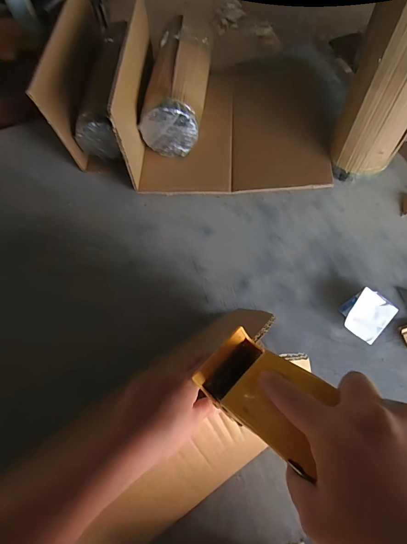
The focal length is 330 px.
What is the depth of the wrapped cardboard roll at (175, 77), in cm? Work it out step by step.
Opposite edges: (191, 19), (164, 156)
Physical size ≈ 29.9 cm
Size in the image = √((191 − 164)² + (156 − 19)²) = 140 px
Depth = focal length × physical size / size in the image = 330 × 29.9 / 140 = 70.5 cm
